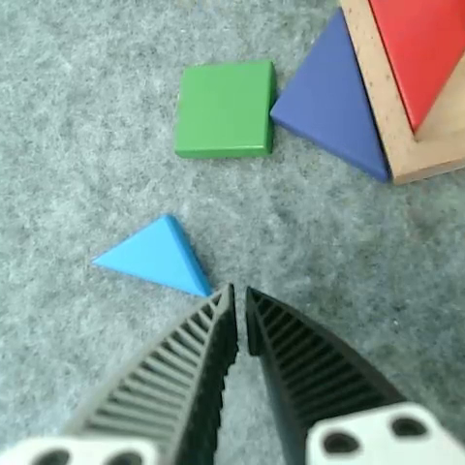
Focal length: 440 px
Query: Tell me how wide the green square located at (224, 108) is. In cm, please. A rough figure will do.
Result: Around 4 cm, I'd say.
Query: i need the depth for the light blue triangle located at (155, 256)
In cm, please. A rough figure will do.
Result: Roughly 16 cm from the viewpoint.
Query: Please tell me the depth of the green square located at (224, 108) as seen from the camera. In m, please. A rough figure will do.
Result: Roughly 0.16 m from the viewpoint.
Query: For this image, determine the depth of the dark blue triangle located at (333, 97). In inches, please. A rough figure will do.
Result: About 6 in.
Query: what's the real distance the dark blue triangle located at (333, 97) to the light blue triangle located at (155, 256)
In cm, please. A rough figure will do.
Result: Best guess: 9 cm.
